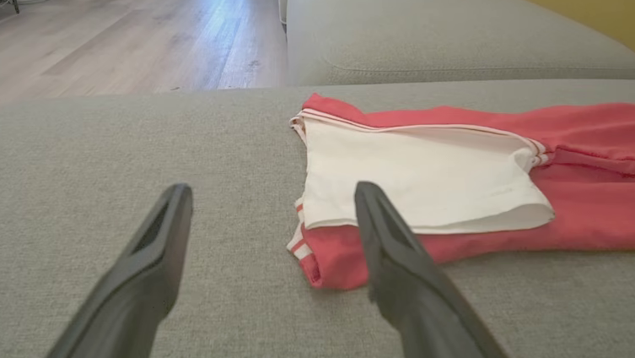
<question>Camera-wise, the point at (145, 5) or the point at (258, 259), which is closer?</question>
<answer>point at (258, 259)</answer>
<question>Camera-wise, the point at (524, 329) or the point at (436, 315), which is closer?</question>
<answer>point at (436, 315)</answer>
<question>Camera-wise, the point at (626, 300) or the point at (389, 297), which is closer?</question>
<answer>point at (389, 297)</answer>
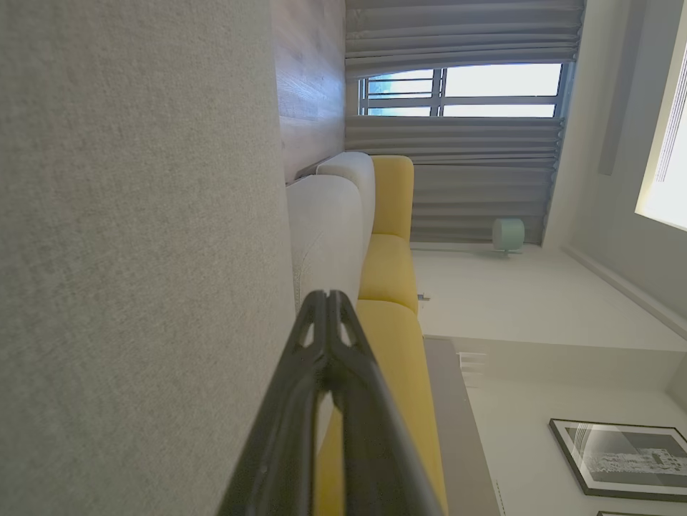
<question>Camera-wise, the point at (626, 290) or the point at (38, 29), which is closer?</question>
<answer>point at (38, 29)</answer>
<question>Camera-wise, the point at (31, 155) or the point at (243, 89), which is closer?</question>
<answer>point at (31, 155)</answer>
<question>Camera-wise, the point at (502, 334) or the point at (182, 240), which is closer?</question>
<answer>point at (182, 240)</answer>
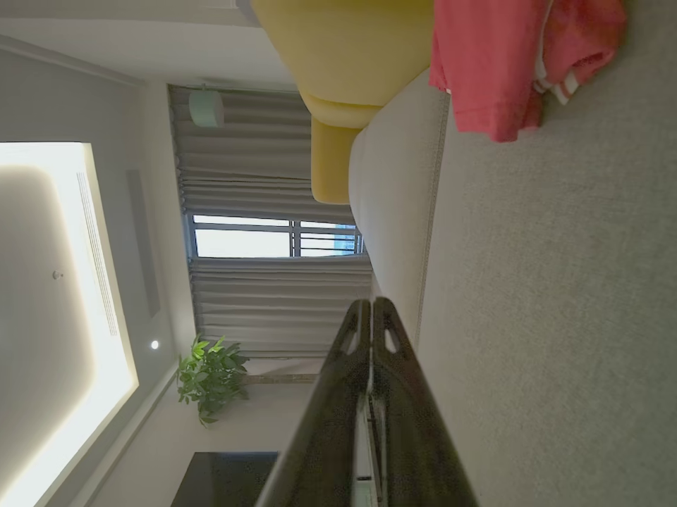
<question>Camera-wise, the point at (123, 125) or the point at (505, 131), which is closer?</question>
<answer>point at (505, 131)</answer>
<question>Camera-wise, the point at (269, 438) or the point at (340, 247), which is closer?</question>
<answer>point at (269, 438)</answer>
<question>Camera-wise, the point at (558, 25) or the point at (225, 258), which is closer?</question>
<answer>point at (558, 25)</answer>
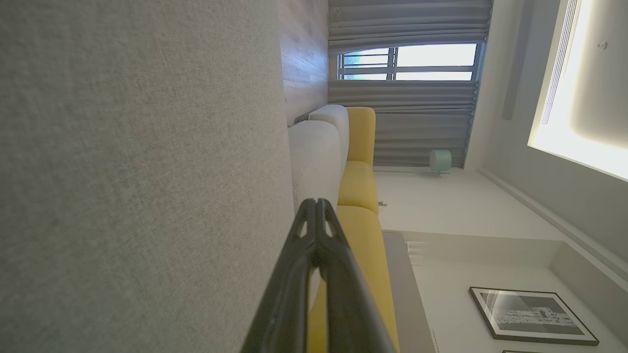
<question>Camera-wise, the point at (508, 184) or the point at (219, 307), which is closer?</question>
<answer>point at (219, 307)</answer>
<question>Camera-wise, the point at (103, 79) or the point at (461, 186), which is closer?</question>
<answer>point at (103, 79)</answer>
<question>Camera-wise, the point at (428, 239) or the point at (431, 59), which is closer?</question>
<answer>point at (428, 239)</answer>
